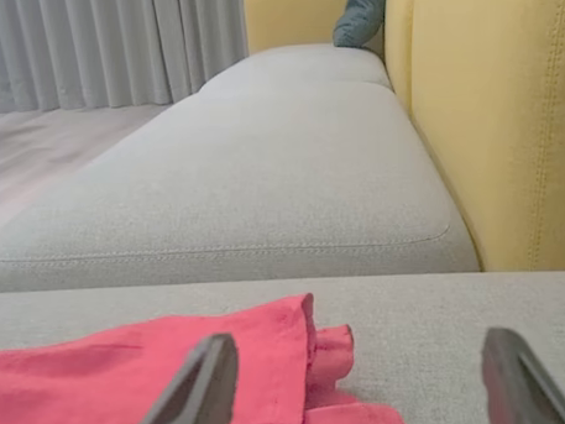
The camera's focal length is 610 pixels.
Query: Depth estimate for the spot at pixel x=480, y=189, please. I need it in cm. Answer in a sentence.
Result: From the lens, the spot at pixel x=480, y=189 is about 67.7cm away.
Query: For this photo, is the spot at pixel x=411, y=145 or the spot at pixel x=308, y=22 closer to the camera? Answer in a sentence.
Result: Of the two, the spot at pixel x=411, y=145 and the spot at pixel x=308, y=22, the one nearest the camera is the spot at pixel x=411, y=145.
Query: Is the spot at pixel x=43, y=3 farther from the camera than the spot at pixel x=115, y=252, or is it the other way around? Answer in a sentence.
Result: Of the spot at pixel x=43, y=3 and the spot at pixel x=115, y=252, the one sitting further away is the spot at pixel x=43, y=3.
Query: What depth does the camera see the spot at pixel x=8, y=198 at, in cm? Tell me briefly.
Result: The spot at pixel x=8, y=198 is at a depth of 220.2cm.
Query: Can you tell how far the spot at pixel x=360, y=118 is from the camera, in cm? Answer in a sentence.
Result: Judging by eye, the spot at pixel x=360, y=118 is 111.1cm from the camera.
